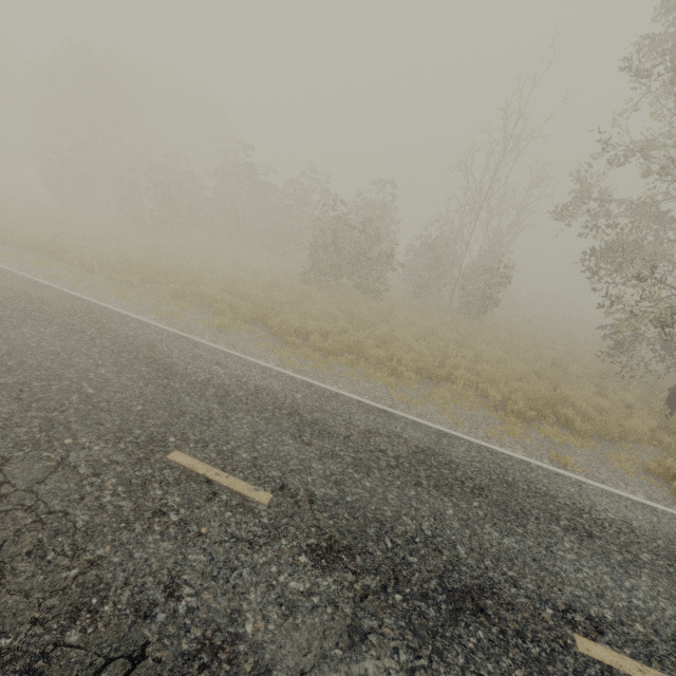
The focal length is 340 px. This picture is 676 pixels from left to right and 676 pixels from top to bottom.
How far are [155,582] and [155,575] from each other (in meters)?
0.07

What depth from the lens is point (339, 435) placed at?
5.84 metres

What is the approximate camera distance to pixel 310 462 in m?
5.00

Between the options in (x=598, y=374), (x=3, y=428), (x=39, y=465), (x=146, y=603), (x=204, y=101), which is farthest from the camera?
(x=204, y=101)

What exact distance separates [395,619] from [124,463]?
3.53 metres

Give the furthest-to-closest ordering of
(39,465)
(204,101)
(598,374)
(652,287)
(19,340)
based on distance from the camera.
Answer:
(204,101)
(598,374)
(652,287)
(19,340)
(39,465)

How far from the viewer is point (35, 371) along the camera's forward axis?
554cm

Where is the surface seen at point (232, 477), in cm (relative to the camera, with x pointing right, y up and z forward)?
(-136, -181, 437)

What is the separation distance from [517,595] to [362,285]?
1534 cm

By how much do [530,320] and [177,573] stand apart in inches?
983

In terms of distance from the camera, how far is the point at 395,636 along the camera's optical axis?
3.07m

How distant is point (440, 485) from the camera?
5.20 m

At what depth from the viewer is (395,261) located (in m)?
17.7

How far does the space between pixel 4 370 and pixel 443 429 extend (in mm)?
7805

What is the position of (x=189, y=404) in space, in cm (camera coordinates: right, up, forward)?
(-249, -111, 568)

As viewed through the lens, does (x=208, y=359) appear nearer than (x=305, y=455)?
No

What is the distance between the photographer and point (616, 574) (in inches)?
171

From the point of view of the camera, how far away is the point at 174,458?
4445mm

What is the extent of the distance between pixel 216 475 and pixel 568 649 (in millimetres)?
4155

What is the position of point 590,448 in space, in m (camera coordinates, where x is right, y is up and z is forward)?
(6.09, -2.66, 8.14)

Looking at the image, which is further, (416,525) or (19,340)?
(19,340)

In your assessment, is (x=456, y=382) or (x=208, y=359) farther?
(x=456, y=382)

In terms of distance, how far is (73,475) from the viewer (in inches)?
153
